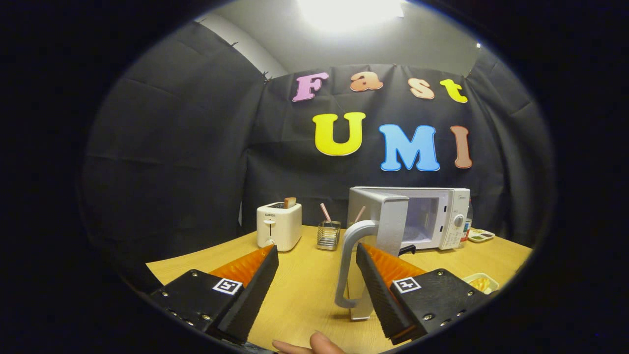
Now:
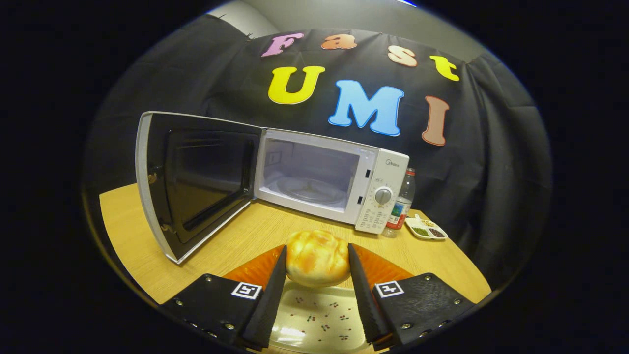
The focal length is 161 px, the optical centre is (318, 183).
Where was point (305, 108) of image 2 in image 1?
[355, 157]
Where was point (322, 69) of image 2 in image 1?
[363, 115]
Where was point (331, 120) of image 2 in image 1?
[383, 166]
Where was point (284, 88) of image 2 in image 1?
[331, 138]
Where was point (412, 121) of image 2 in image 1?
[446, 153]
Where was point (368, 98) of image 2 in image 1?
[410, 140]
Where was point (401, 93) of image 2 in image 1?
[433, 130]
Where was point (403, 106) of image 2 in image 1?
[437, 141]
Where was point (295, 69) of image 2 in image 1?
[335, 116]
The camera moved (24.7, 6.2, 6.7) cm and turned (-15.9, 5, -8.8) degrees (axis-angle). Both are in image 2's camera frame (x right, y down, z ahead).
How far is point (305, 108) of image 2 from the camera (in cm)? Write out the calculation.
Match in image 1: (355, 157)
Lens distortion: too large to triangulate
Depth by eye ~ 71.9 cm
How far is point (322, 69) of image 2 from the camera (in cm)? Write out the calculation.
Match in image 1: (363, 115)
Lens distortion: too large to triangulate
Depth by eye ~ 65.5 cm
